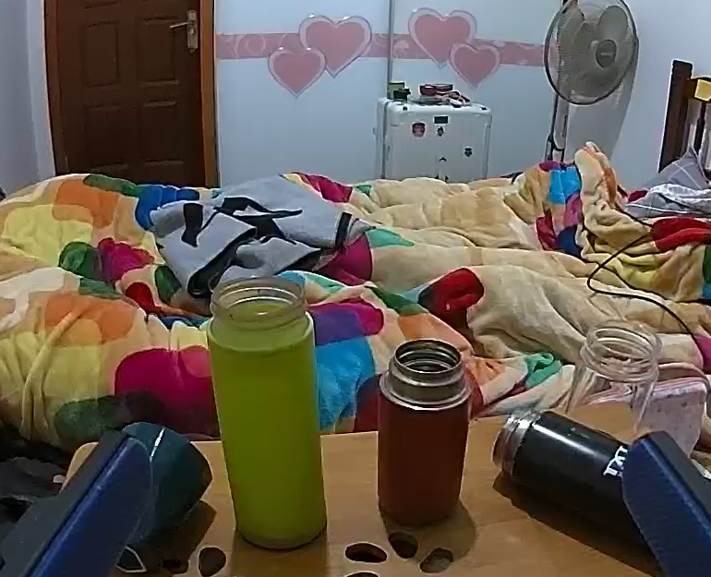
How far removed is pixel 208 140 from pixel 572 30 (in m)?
1.447

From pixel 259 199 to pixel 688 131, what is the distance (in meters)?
1.381

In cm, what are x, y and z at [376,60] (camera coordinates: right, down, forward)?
(7.7, -92.1, 216.7)

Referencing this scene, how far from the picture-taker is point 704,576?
0.072m

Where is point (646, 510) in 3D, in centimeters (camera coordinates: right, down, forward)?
(5.7, 4.5, 9.6)

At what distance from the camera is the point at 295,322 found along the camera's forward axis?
311 mm

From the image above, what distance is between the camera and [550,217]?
111.2 centimetres

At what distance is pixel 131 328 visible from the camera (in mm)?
656

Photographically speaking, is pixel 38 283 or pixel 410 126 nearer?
pixel 38 283

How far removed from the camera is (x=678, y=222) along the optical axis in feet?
2.816

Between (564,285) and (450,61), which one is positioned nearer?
(564,285)

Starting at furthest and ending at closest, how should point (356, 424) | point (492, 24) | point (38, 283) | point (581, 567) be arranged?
point (492, 24), point (38, 283), point (356, 424), point (581, 567)

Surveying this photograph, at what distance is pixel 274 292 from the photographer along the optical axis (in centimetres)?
31.9

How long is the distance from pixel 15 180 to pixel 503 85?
230.8 centimetres

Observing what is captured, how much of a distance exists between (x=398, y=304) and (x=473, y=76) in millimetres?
1776

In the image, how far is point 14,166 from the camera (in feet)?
7.633

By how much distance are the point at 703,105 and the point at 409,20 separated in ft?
3.931

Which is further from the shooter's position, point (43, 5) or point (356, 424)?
point (43, 5)

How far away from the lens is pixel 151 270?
96.8cm

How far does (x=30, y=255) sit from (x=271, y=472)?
831 mm

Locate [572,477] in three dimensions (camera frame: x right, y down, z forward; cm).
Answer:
(15.0, 13.3, 36.1)

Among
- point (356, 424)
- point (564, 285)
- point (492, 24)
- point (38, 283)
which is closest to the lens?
point (356, 424)

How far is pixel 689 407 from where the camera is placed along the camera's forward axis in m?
0.612
